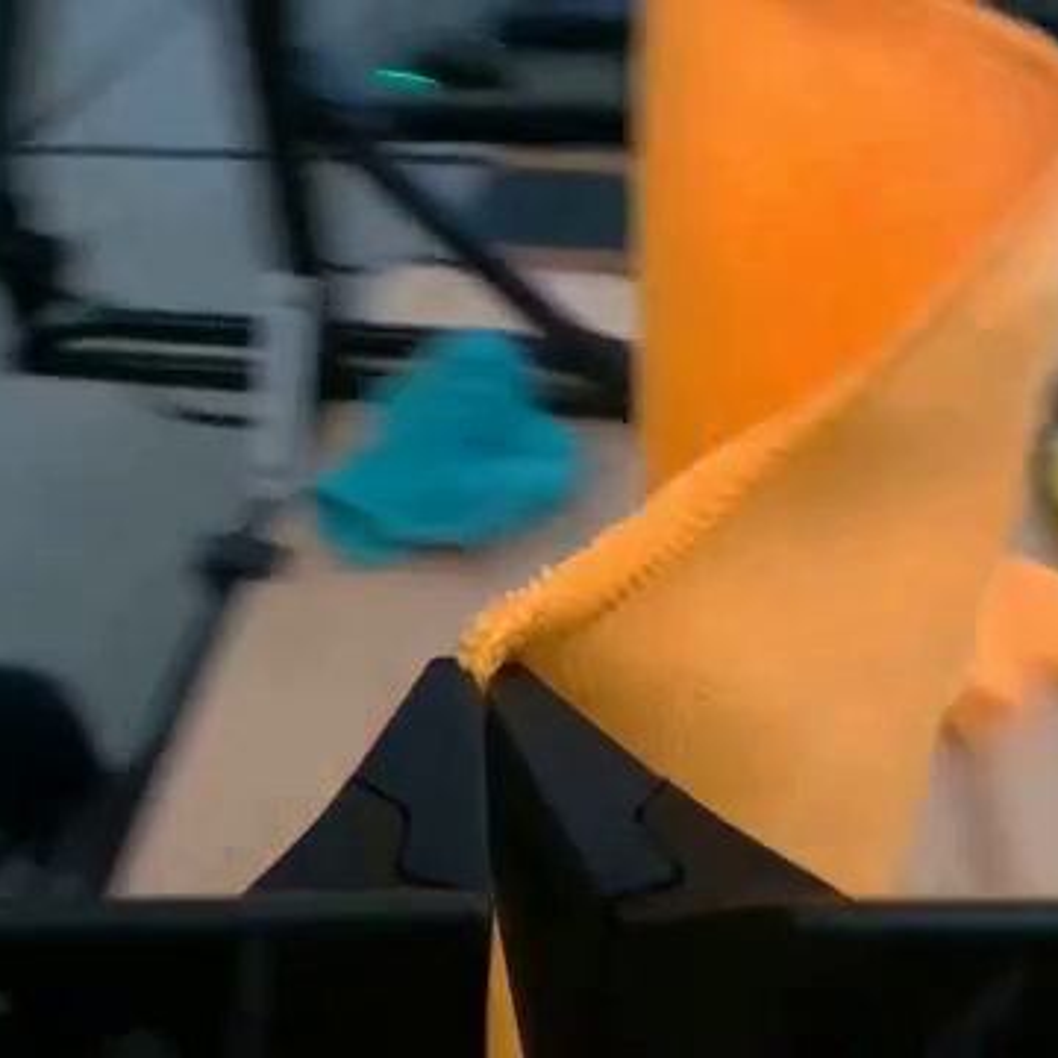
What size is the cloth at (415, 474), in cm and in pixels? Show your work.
Real size ≈ 17.0 cm
Opposite edges: (325, 529), (536, 401)
Size in the image = √((536 - 325)² + (529 - 401)²) = 247 px
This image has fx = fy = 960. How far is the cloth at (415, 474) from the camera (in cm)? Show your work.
Depth = focal length × real size / size in the image = 960 × 17.0 / 247 = 66.1 cm
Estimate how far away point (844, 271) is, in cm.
14.6
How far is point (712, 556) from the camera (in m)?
0.125
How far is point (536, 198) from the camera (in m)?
0.886
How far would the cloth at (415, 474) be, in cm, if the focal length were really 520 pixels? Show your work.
Depth = focal length × real size / size in the image = 520 × 17.0 / 247 = 35.8 cm
